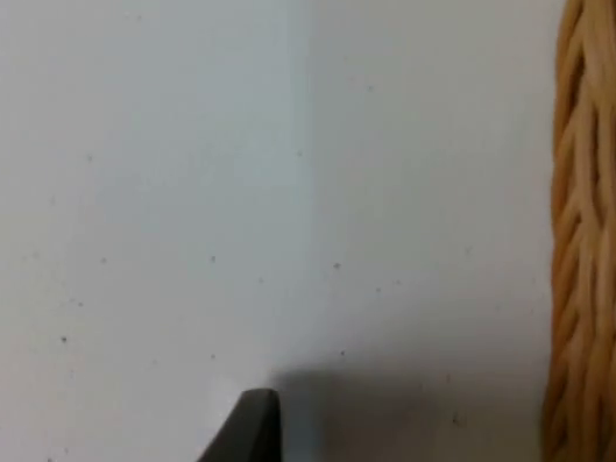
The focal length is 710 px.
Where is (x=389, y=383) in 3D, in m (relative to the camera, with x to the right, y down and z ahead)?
(0.015, 0.028, 0.131)

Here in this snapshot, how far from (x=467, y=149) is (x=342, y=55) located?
0.029m

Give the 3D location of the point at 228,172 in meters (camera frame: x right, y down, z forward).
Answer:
(-0.013, -0.010, 0.119)

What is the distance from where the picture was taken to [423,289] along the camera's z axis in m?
0.131

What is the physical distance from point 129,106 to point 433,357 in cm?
7.0

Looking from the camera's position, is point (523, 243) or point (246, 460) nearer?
point (246, 460)

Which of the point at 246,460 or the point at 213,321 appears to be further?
the point at 213,321

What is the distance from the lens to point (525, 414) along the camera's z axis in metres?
0.140

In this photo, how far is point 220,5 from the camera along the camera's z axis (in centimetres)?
11.5

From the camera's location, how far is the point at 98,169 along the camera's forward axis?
0.112 metres

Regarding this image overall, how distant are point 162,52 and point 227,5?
13 millimetres

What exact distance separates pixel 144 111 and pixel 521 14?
70mm

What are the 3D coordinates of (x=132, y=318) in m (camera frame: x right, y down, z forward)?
(-0.029, 0.014, 0.117)

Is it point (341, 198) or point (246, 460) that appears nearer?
point (246, 460)

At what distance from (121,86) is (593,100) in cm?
7.8

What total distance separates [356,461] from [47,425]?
0.054m

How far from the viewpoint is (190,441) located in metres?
0.124

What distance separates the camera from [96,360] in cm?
11.6

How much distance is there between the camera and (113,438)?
0.119 meters

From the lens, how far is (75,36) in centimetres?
10.8

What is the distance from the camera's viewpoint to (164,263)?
11.8 centimetres
